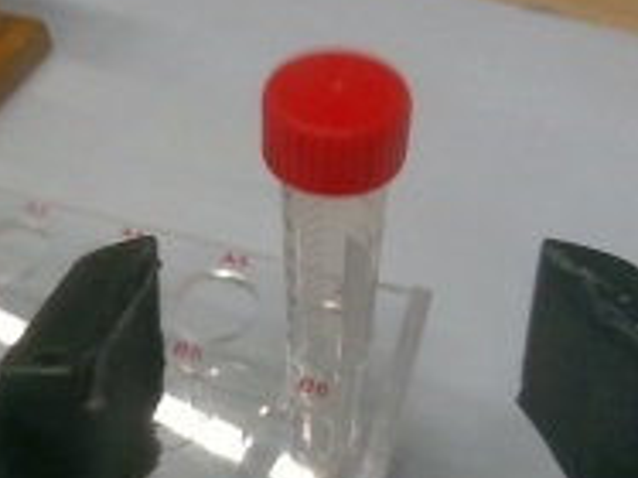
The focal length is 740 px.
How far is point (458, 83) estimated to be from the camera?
1.028 feet

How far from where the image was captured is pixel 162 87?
0.308 metres

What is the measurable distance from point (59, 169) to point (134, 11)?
0.108 metres

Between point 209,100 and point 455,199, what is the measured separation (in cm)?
10.8

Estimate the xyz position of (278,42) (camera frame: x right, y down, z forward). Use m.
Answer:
(-0.019, -0.087, 0.330)

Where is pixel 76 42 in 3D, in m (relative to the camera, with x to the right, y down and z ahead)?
(-0.109, -0.088, 0.328)

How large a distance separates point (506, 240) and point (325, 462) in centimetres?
14.9

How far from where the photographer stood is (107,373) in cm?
7.2

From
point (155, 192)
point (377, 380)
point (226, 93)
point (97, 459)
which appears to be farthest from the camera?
point (226, 93)

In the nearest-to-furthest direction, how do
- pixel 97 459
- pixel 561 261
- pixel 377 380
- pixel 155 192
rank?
pixel 97 459, pixel 561 261, pixel 377 380, pixel 155 192

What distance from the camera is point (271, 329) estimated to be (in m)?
0.142

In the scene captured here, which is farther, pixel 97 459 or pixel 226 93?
pixel 226 93

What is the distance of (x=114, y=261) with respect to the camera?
0.298 ft

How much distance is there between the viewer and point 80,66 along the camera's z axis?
0.317 meters

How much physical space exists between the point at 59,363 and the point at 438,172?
0.222m

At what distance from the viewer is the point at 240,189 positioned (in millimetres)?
269

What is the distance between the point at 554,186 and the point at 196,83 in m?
0.148

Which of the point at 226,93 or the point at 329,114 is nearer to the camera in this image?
the point at 329,114

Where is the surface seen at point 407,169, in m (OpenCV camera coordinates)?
(0.032, -0.026, 0.278)

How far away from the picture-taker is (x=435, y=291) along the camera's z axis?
240mm

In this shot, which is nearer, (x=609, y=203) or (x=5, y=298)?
(x=5, y=298)

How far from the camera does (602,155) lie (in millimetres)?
285

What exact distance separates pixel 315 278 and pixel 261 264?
3.5cm
